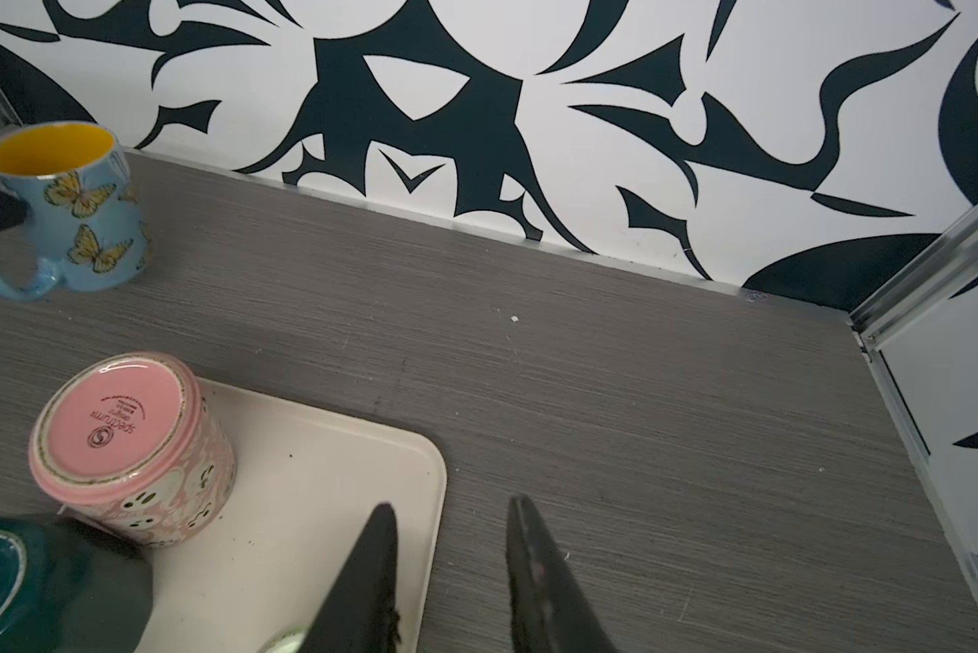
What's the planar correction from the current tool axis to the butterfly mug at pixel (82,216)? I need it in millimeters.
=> 297 mm to the left / 46 mm down
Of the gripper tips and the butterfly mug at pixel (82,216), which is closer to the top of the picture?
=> the butterfly mug at pixel (82,216)
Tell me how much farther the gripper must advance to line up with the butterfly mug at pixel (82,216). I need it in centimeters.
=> 28.1 cm
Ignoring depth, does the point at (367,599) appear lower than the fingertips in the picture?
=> yes
